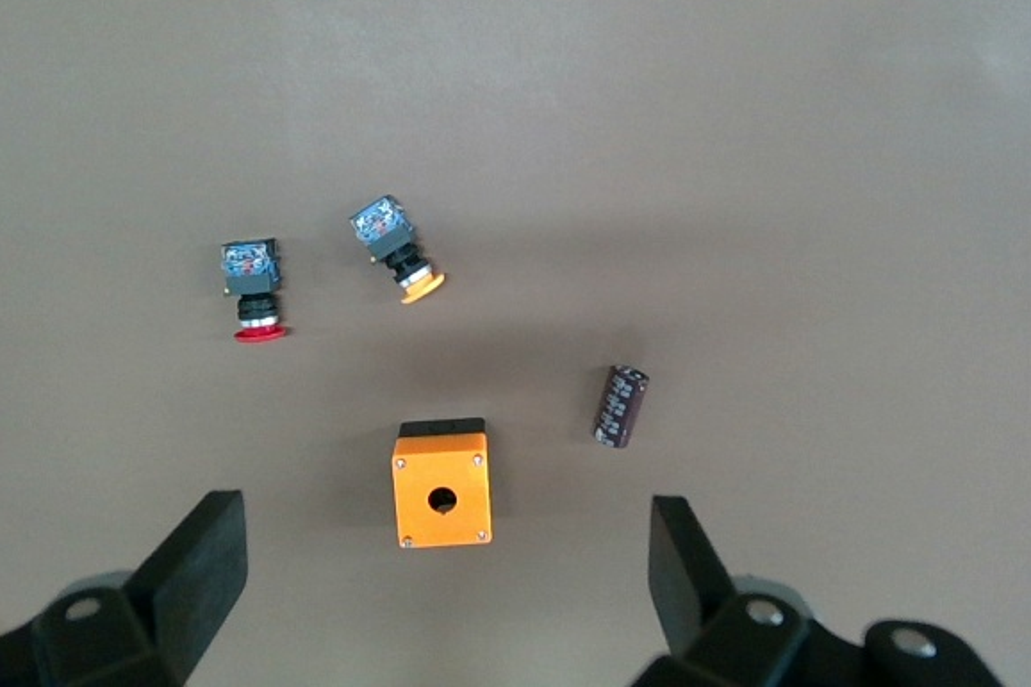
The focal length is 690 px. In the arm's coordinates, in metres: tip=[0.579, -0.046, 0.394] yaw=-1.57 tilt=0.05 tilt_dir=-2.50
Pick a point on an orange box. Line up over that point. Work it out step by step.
Orange box: at (443, 498)
Spot straight below the gripper: (468, 261)
Gap right in the picture ≈ -0.023 m
Gap up in the picture ≈ -0.190 m
Picture right, in the arm's axes = (cos(yaw), sin(yaw)) = (cos(-1.57), sin(-1.57)) = (0.001, -1.000)
Picture up, in the arm's axes = (-sin(yaw), cos(yaw)) = (1.000, 0.001)
Move = gap right · picture right + gap up · picture up = -0.023 · (0.001, -1.000) + (-0.190) · (1.000, 0.001) = (-0.190, 0.023) m
New position = tip + move = (0.579, -0.046) + (-0.190, 0.023) = (0.389, -0.023) m
Distance to move = √((-0.190)² + 0.023²) = 0.191 m
Lined up already (within 0.02 m)? 0.191 ≥ 0.02, so no
